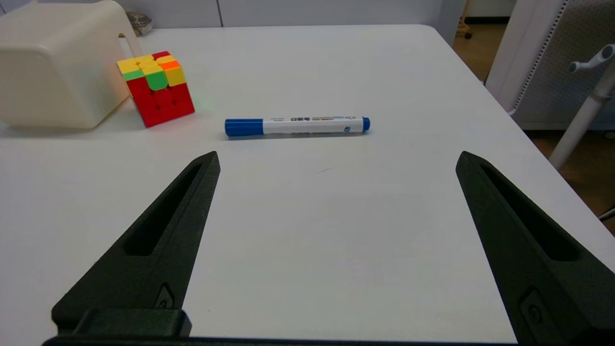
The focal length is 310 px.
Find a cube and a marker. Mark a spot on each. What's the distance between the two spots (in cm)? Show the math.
Cube: at (156, 88), depth ≈ 36.0 cm
Marker: at (296, 125), depth ≈ 36.0 cm
Difference in the image plane ≈ 16.9 cm
Depth difference = 36.0 - 36.0 = 0.0 cm
Distance = sqrt(difference in the image plane^2 + depth difference^2) = sqrt(16.9^2 + 0.0^2) = 16.9 cm
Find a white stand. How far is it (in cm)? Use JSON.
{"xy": [581, 123], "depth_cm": 101.1}
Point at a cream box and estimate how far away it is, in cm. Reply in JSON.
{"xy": [59, 72], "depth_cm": 31.9}
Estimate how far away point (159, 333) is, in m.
0.063
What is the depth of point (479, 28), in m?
2.465
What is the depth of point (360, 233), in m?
0.277
